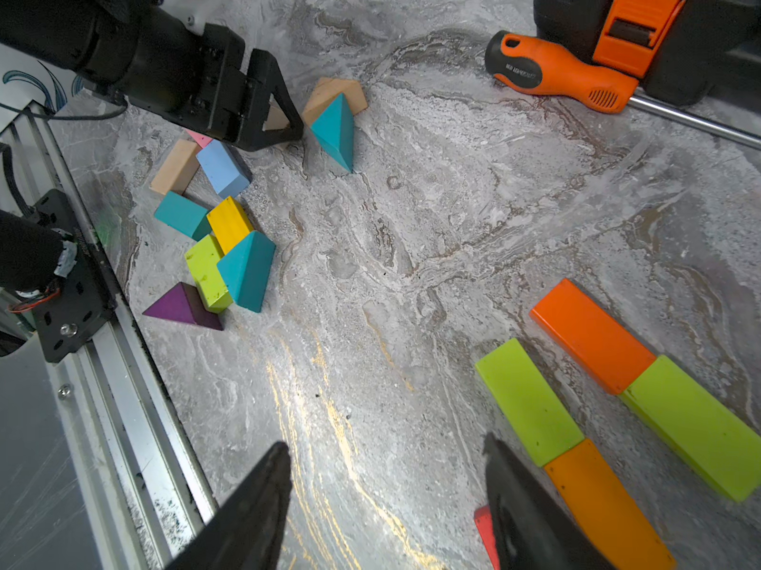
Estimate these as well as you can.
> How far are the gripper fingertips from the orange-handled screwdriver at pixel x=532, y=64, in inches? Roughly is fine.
Approximately 10 in
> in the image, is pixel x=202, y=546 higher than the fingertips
No
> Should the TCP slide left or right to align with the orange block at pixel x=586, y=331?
Right
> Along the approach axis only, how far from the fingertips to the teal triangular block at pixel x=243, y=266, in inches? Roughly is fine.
Approximately 6 in
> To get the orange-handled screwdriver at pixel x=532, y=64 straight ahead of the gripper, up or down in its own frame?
Up
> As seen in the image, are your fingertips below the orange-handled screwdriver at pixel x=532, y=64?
Yes
